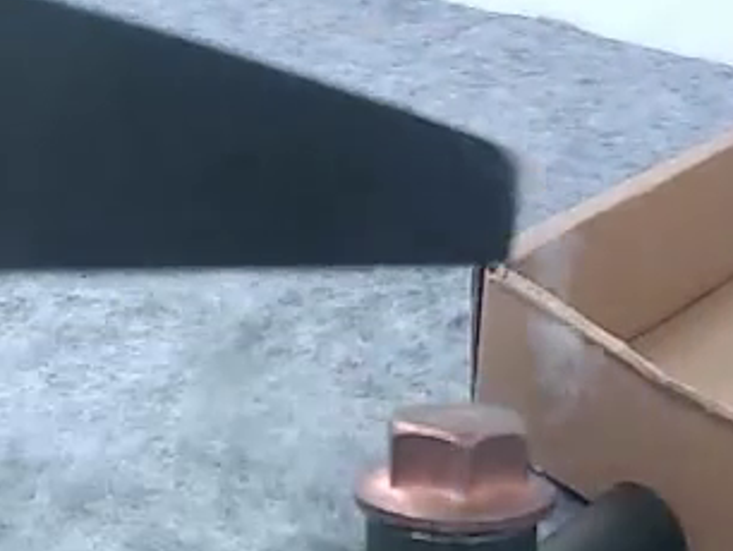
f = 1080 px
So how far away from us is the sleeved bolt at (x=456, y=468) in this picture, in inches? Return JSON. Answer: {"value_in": 4.4}
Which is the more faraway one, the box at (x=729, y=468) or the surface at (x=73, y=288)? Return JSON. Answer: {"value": "surface at (x=73, y=288)"}
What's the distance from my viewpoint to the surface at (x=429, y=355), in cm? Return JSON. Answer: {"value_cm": 26.3}
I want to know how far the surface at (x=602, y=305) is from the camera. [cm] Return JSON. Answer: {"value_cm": 25.9}
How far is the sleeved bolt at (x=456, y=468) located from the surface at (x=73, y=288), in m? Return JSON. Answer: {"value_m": 0.206}
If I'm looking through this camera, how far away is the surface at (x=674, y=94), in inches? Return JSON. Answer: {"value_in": 17.0}
